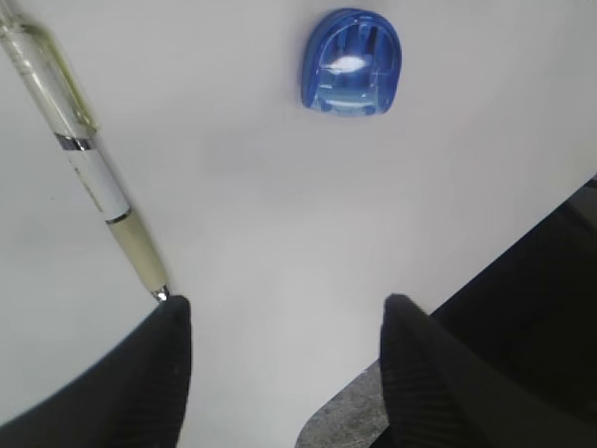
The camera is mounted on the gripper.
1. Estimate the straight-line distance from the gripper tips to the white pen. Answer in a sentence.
Measured at the fingertips, my distance to the white pen is 120 mm.
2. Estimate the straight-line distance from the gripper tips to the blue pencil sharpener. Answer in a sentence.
Measured at the fingertips, my distance to the blue pencil sharpener is 110 mm.
